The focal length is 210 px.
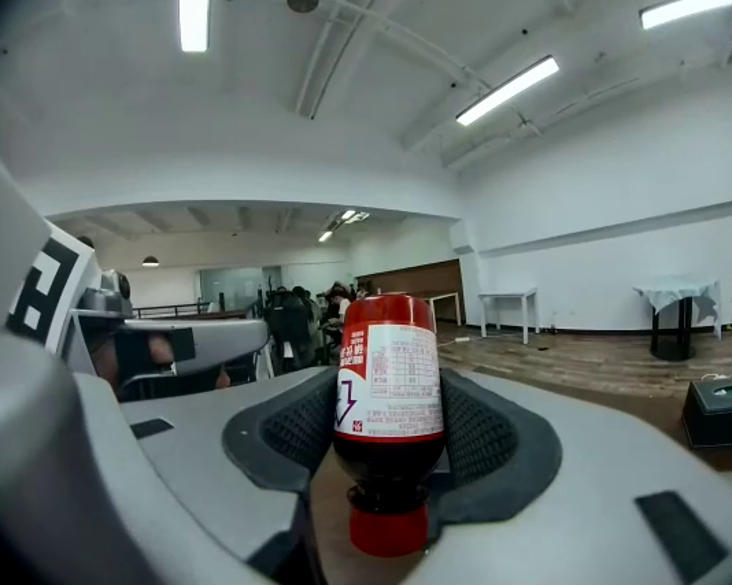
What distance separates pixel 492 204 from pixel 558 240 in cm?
128.4

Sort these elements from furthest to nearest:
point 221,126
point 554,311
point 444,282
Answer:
point 444,282, point 554,311, point 221,126

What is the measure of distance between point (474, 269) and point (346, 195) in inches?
106.13

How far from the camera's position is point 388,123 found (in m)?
2.623

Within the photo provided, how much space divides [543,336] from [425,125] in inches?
149.11

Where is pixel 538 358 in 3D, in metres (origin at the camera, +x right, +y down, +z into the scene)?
(2.072, 0.873, 2.034)

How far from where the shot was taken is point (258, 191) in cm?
209.9

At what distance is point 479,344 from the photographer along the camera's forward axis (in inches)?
116.33

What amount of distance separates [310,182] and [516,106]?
3113 mm

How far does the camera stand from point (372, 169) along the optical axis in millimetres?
2720

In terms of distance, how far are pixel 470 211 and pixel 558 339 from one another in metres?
2.699

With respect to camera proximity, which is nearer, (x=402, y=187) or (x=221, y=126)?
(x=221, y=126)

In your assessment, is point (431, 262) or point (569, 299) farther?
point (431, 262)

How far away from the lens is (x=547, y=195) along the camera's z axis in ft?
7.218

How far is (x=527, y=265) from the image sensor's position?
9.269 ft

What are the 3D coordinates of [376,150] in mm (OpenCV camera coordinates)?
(119, -2180, 2754)

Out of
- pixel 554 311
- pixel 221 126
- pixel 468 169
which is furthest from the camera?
pixel 468 169

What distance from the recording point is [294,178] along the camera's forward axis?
89.26 inches

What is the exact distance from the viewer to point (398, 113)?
238.2cm

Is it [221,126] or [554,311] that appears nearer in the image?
[221,126]

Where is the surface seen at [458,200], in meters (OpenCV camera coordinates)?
(1.771, -1.758, 3.512)

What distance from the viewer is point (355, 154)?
8.547ft

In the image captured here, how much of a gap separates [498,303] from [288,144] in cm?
424.2
